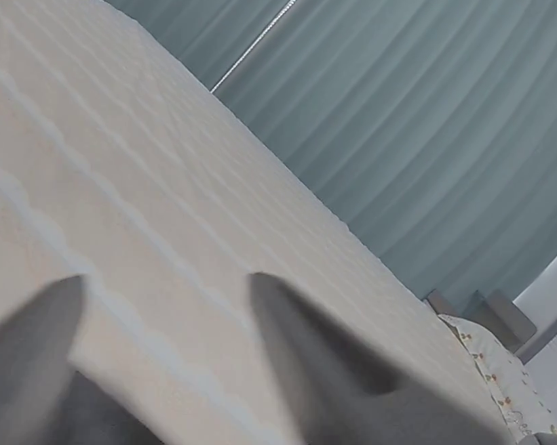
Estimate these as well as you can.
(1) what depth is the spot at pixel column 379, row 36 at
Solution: 127.1 cm.
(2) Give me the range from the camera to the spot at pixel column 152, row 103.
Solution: 45.0 cm.
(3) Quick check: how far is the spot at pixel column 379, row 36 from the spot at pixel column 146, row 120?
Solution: 120.3 cm.
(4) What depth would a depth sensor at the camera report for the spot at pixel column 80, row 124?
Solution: 24.3 cm.
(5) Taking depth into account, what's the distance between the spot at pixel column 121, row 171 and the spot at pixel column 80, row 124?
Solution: 5.3 cm.
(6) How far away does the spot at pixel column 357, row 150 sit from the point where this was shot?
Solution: 142.3 cm.
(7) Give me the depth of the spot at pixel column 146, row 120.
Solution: 38.3 cm.
